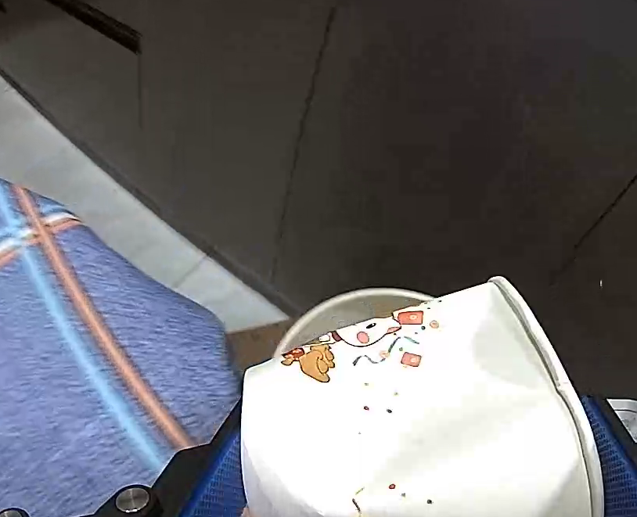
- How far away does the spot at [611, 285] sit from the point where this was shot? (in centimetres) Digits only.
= 42.8
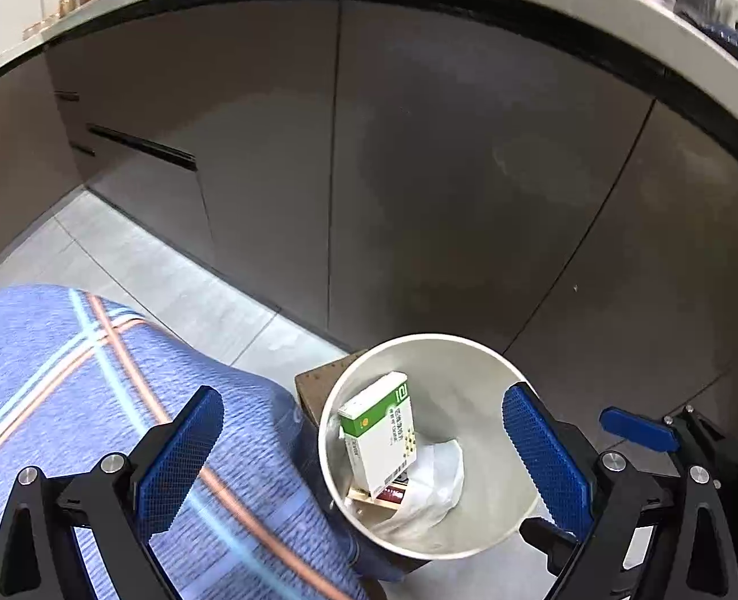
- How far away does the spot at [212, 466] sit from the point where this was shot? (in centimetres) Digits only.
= 13.9
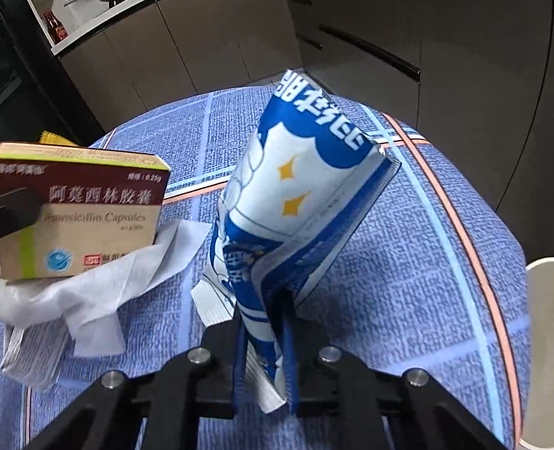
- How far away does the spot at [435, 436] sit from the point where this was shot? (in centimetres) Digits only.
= 4.6
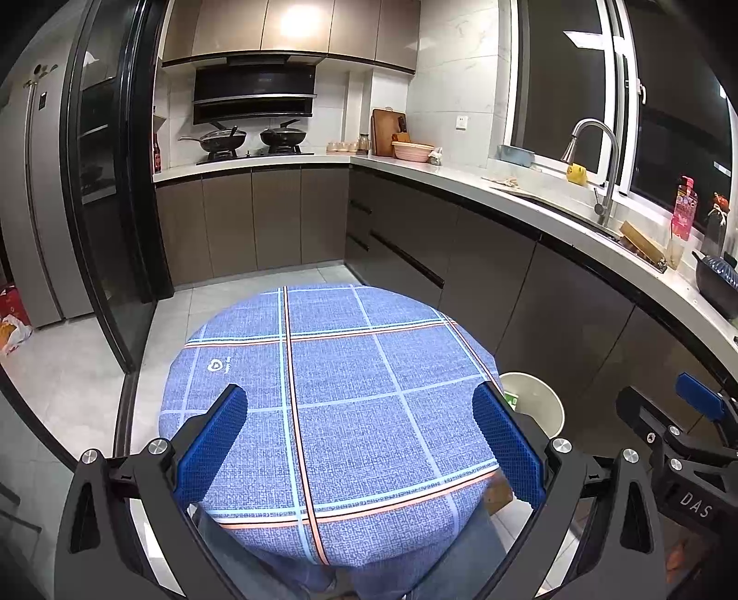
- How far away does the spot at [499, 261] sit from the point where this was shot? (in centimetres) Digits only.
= 81.1
